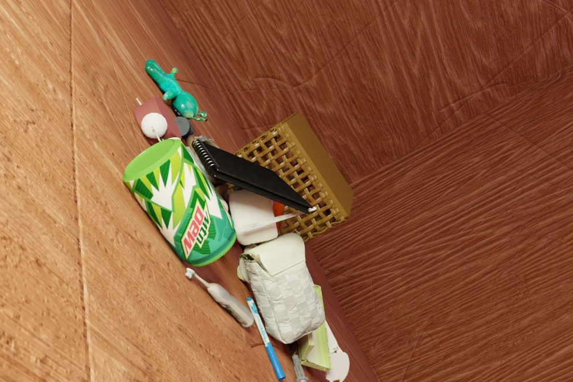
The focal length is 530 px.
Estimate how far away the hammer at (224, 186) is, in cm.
129.4
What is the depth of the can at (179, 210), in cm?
64.9
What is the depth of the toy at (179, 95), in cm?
123.1
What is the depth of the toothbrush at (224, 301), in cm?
71.6
